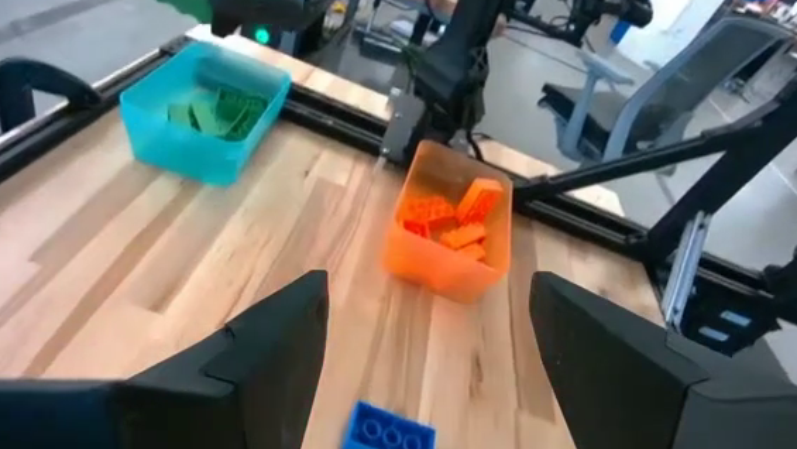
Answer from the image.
Can you tell me the distance from the gripper's fingers to the square orange plastic bin at 439,267? A rough figure will do. roughly 35 centimetres
What would it take, sideways and vertically, for the arm to point at the blue block at 385,441? A rough figure will do. 2 centimetres left, 21 centimetres down
How far off is the blue block at 385,441 from whoever took this picture? A rough figure will do. roughly 33 centimetres
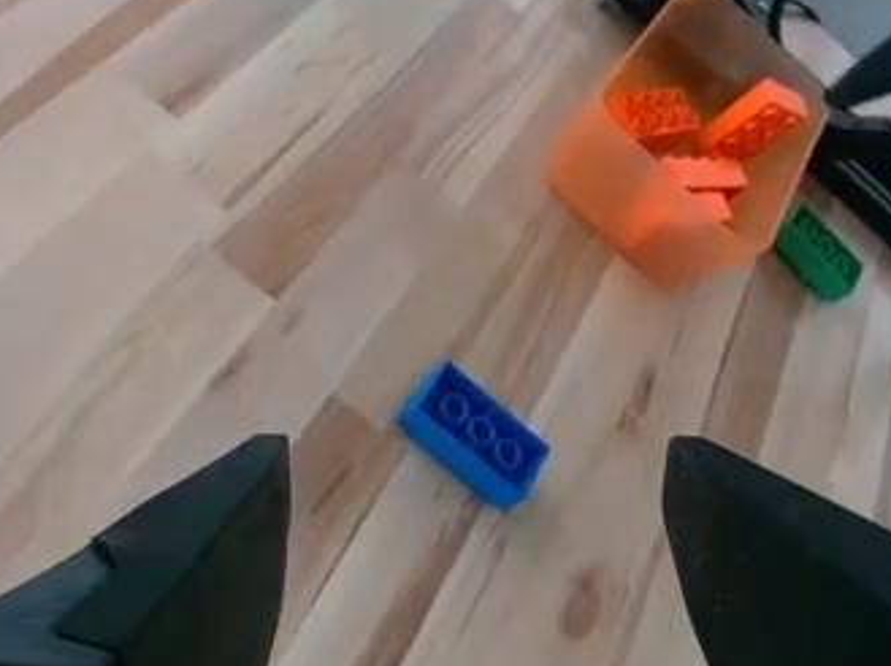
Can you tell me the distance from the gripper's fingers to the blue block at 453,418? A rough figure will do. roughly 29 centimetres
